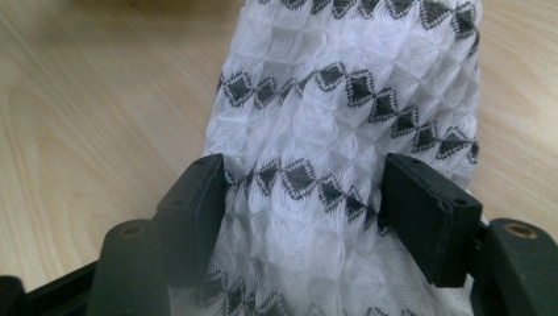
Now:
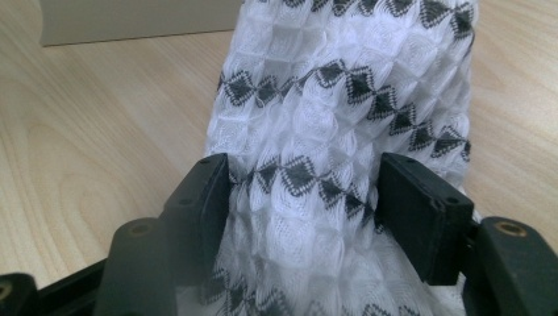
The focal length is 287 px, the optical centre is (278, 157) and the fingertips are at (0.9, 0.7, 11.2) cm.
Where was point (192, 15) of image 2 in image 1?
[201, 20]
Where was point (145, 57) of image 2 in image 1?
[149, 59]
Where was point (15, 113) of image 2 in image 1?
[27, 126]
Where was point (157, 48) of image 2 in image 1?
[161, 50]
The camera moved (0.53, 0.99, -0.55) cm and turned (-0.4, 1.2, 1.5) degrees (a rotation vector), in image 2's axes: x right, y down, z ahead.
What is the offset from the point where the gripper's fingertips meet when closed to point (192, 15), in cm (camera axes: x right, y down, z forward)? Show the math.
Match in image 1: (201, 20)
Lens distortion: small
With the camera's turn undone = (201, 20) rotated by (0.4, -1.2, -1.5) degrees = (191, 19)
Parallax in y = 19 − 15 = 4 px, too small to triangulate
Depth by eye ≈ 16.7 cm
Right of the camera = (x − centre x) × depth ÷ focal length = (192 − 278) × 16.7 ÷ 287 = -5.0 cm
Down from the camera = (y − centre y) × depth ÷ focal length = (15 − 157) × 16.7 ÷ 287 = -8.3 cm
Offset = (right, down, depth) − fingertips = (-5.0, -8.3, 16.7) − (0.9, 0.7, 11.2) = (-5.9, -9.0, 5.5) cm
Would the fingertips close on that exact spot? no
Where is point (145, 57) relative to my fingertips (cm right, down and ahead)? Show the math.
Match in image 1: (149, 59)
Lens distortion: small
With the camera's turn undone = (149, 59) rotated by (0.4, -1.2, -1.5) degrees = (139, 59)
Parallax in x = 139 − 145 = -6 px, too small to triangulate
Depth by eye ≈ 15.3 cm
Right of the camera = (x − centre x) × depth ÷ focal length = (145 − 278) × 15.3 ÷ 287 = -7.1 cm
Down from the camera = (y − centre y) × depth ÷ focal length = (57 − 157) × 15.3 ÷ 287 = -5.3 cm
Offset = (right, down, depth) − fingertips = (-7.1, -5.3, 15.3) − (0.9, 0.7, 11.2) = (-8.0, -6.0, 4.1) cm
Would the fingertips close on that exact spot? no
